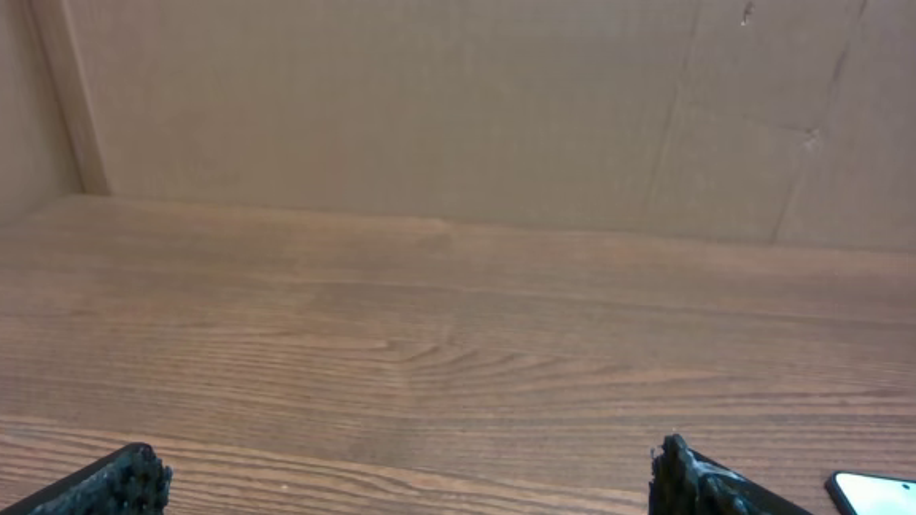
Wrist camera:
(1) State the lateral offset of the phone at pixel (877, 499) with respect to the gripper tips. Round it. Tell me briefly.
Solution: Just about 25 cm to the right.
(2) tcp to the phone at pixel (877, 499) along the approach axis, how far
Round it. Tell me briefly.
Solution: About 13 cm, forward only.
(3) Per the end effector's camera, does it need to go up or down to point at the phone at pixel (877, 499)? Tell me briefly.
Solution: Down, in its own frame.
